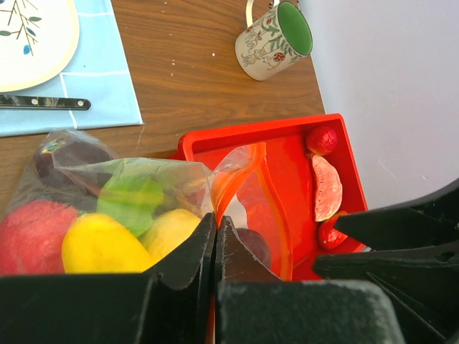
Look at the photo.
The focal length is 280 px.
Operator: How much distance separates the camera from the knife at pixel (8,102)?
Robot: 0.284 m.
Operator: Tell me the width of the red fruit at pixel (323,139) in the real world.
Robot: My estimate is 0.063 m.
